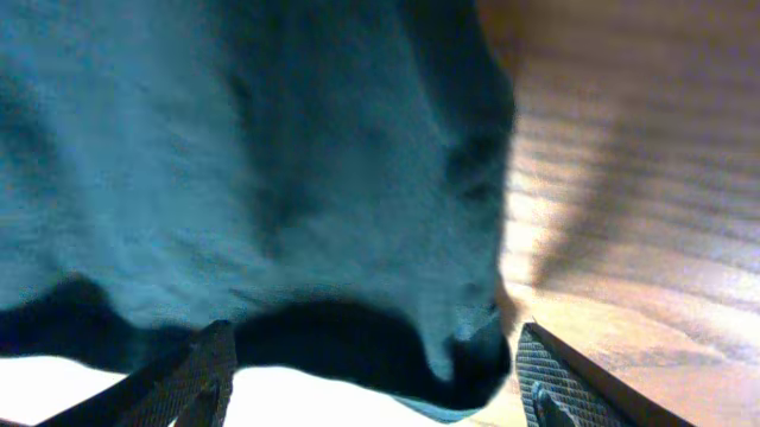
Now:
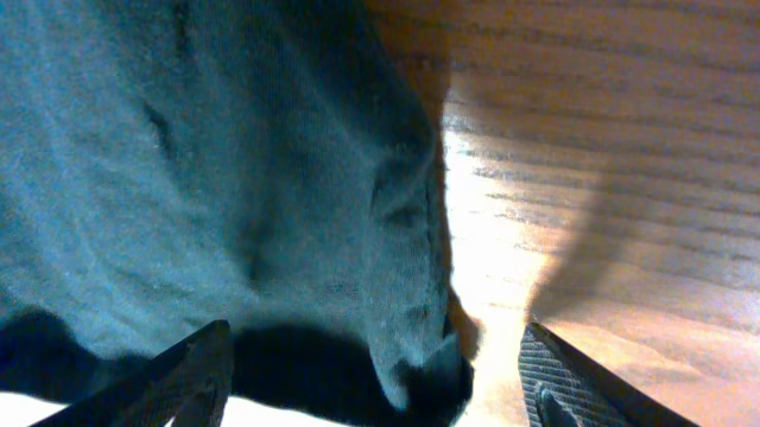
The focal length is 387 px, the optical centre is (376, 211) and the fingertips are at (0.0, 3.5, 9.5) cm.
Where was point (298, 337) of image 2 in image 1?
[341, 312]
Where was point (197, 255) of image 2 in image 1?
[257, 228]
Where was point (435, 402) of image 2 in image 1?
[477, 375]
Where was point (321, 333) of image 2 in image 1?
[366, 309]
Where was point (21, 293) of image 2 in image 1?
[71, 260]
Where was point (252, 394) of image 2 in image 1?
[296, 365]
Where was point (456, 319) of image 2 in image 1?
[499, 296]
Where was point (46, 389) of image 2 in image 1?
[86, 356]
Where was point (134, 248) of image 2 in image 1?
[196, 218]
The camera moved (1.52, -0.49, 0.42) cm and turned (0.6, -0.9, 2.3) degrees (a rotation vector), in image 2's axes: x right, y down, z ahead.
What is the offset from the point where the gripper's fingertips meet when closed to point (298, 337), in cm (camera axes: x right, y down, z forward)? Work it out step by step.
Same point in image 1: (341, 312)
Lens distortion: small
Corrected for the turn = (341, 312) rotated by (-0.6, 0.9, -2.3) degrees = (351, 317)
Shift in x = 351 − 298 = 53 px
Pixels from centre = 351 − 376 = -25 px
Depth = (focal length × move right − pixels from centre × move ahead) / shift = (387 × 1.52 − (-25) × 0.42) / 53 = (588.24 − (-10.5)) / 53 = 598.74 / 53 = 11.3 cm
Right of the camera = (x − centre x) × depth / focal length = (298 − 376) × 11.3 / 387 = -2.3 cm
Down from the camera = (y − centre y) × depth / focal length = (337 − 211) × 11.3 / 387 = 3.7 cm
Offset = (right, down, depth) − fingertips = (-2.3, 3.7, 11.3) − (0.0, 3.5, 9.5) = (-2.3, 0.2, 1.8) cm
Would the fingertips close on that exact spot? no
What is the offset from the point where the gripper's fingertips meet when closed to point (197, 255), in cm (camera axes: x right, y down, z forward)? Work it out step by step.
Same point in image 1: (257, 228)
Lens distortion: small
Corrected for the turn = (257, 228) rotated by (-0.6, 0.9, -2.3) degrees = (264, 237)
Shift in x = 264 − 197 = 67 px
Pixels from centre = 264 − 376 = -112 px
Depth = (focal length × move right − pixels from centre × move ahead) / shift = (387 × 1.52 − (-112) × 0.42) / 67 = (588.24 − (-47.04)) / 67 = 635.28 / 67 = 9.5 cm
Right of the camera = (x − centre x) × depth / focal length = (197 − 376) × 9.5 / 387 = -4.4 cm
Down from the camera = (y − centre y) × depth / focal length = (255 − 211) × 9.5 / 387 = 1.1 cm
Offset = (right, down, depth) − fingertips = (-4.4, 1.1, 9.5) − (0.0, 3.5, 9.5) = (-4.4, -2.4, 0.0) cm
Would the fingertips close on that exact spot? no
